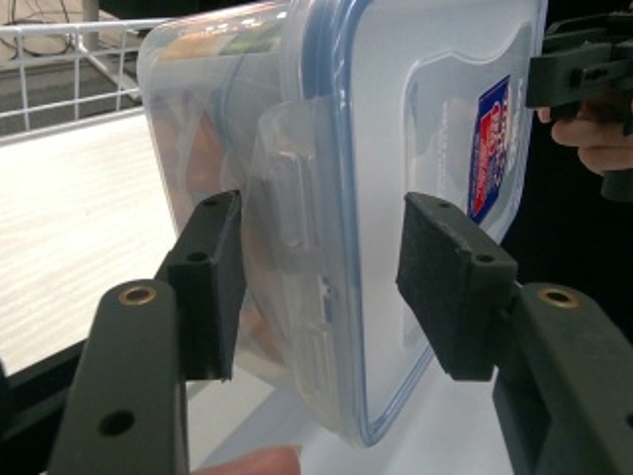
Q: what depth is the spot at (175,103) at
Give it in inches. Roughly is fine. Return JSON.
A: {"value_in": 5}
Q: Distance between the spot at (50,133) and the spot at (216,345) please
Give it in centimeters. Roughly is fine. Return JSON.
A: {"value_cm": 18}
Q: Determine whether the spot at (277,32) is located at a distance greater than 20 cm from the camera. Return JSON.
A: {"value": false}
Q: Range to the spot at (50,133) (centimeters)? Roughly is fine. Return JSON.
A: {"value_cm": 21}
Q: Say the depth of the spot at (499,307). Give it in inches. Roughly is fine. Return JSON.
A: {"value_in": 3}
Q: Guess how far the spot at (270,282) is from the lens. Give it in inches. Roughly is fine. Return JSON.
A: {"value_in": 5}
